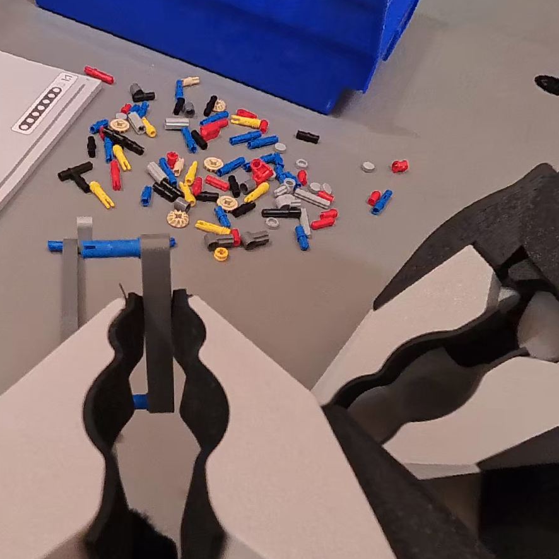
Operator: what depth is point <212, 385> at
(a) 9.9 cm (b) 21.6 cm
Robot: (a)
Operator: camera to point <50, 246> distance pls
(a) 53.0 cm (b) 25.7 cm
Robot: (b)
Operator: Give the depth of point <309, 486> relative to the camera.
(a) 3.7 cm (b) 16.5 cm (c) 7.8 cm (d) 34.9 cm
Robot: (c)
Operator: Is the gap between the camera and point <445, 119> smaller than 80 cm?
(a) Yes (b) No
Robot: (a)
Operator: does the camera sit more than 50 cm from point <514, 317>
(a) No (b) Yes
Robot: (a)
